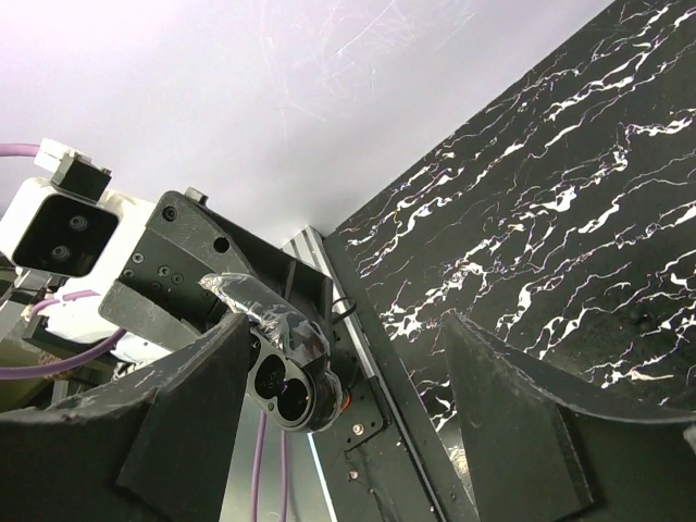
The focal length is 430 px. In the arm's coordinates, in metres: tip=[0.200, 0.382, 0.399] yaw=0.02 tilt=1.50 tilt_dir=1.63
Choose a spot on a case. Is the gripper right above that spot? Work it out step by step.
Case: at (285, 378)
Spot straight below the gripper: (568, 475)
Offset right in the picture ≈ -0.027 m
Offset up in the picture ≈ -0.014 m (measured in the arm's xy plane; from this camera angle, the point appears above the landing spot)
Picture right, in the arm's axes = (cos(yaw), sin(yaw)) = (cos(0.02), sin(0.02)) = (1.000, 0.020)
Picture up, in the arm's axes = (-sin(yaw), cos(yaw)) = (-0.020, 1.000)
Move = offset right × picture right + offset up × picture up = -0.027 × (1.000, 0.020) + (-0.014) × (-0.020, 1.000) = (-0.027, -0.015) m
Target = tip + move = (0.200, 0.382) + (-0.027, -0.015) = (0.173, 0.367) m
Length of the move = √((-0.027)² + (-0.015)²) = 0.031 m
Lined up (within 0.02 m)? 0.031 ≥ 0.02, so no
